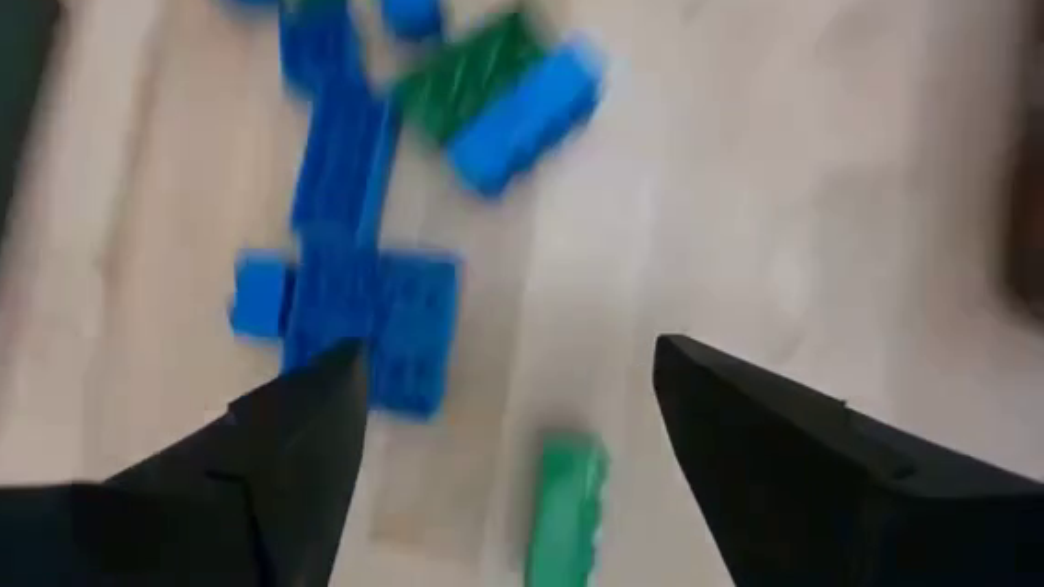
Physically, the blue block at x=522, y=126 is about 6.6 cm in length.
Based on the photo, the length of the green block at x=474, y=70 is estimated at 6.2 cm.
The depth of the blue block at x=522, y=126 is 22.5 cm.
